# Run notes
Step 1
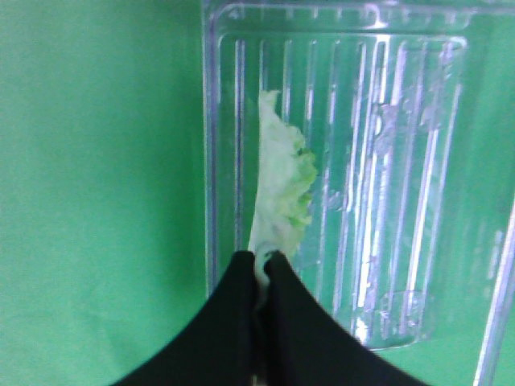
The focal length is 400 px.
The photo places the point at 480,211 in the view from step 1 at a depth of 0.223 metres.
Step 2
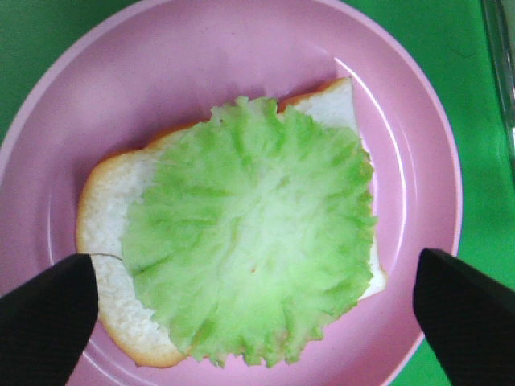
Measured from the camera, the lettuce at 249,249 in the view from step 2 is 0.174 metres away.
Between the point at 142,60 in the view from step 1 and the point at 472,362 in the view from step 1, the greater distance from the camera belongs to the point at 472,362 in the view from step 1.
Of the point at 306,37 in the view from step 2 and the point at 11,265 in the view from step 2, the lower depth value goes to the point at 11,265 in the view from step 2.
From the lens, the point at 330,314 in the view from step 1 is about 0.222 metres away.
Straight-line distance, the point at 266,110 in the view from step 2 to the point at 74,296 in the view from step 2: 0.102 metres.
